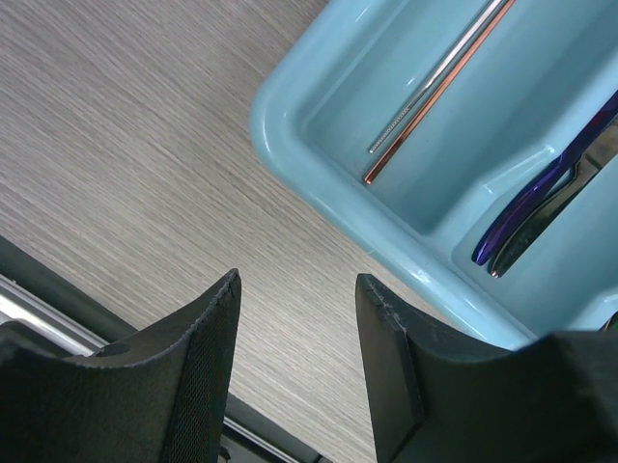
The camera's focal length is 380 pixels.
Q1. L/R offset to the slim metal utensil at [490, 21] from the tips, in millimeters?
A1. right: 129 millimeters

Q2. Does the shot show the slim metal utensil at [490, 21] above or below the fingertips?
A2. above

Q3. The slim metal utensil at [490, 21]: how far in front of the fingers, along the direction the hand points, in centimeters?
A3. 19.5 centimeters

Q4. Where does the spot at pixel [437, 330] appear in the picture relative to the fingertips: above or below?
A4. below

